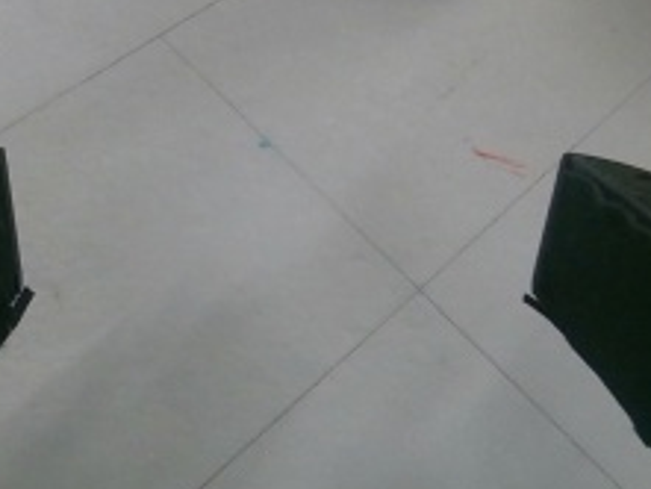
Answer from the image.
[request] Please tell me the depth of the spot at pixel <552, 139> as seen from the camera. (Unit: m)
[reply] 0.169 metres
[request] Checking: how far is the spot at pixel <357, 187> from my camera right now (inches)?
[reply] 6.0 inches
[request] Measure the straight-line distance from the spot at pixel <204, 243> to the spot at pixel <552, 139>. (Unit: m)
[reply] 0.092 metres
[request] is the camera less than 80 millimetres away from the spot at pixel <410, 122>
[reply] No
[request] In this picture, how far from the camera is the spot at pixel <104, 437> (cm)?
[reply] 11.9 centimetres
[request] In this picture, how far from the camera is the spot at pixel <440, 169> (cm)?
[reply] 16.0 centimetres
